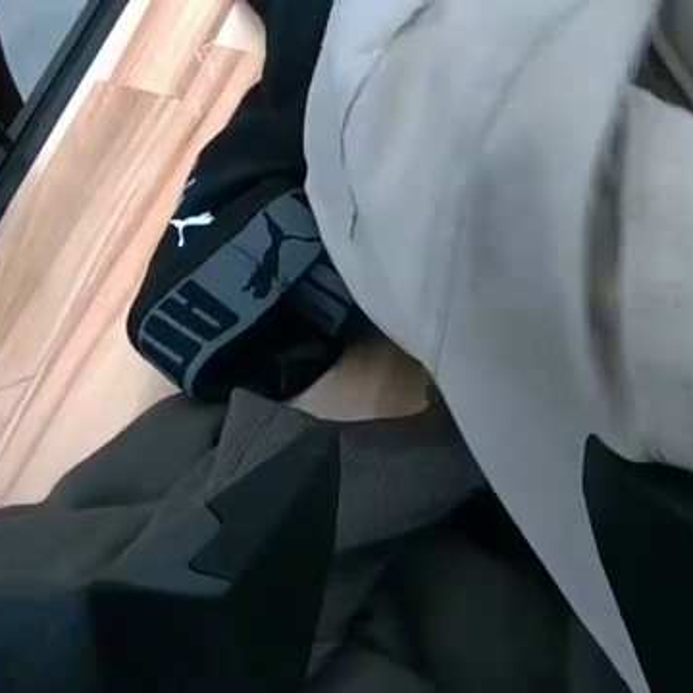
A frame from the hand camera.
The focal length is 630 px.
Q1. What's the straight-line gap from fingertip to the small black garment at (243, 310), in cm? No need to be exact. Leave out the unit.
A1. 13

